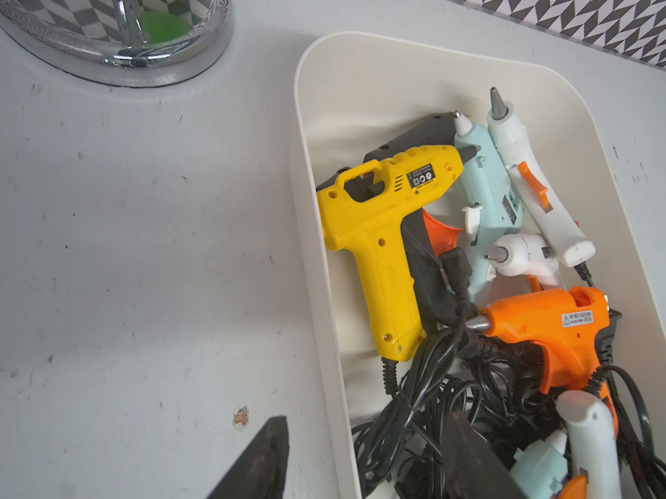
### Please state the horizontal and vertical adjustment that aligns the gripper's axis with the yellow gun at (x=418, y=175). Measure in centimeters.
5.5 cm to the right / 3.6 cm up.

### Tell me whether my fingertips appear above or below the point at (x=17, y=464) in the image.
Above.

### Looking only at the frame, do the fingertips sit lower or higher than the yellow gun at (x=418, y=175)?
Lower.

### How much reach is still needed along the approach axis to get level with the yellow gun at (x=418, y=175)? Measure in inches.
About 5.3 in.

